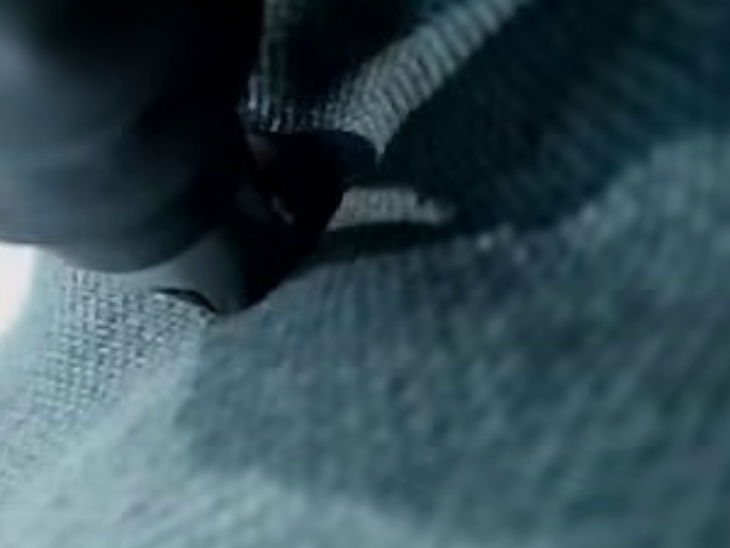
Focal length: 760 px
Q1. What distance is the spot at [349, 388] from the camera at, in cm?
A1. 6.8 centimetres

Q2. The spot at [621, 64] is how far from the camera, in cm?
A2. 7.2 centimetres

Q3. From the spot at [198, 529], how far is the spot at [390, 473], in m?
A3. 0.017 metres

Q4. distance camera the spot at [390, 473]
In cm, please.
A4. 6.3 centimetres

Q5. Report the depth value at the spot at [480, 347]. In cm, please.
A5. 6.7 centimetres

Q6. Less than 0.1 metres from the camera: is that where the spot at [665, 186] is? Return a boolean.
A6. true

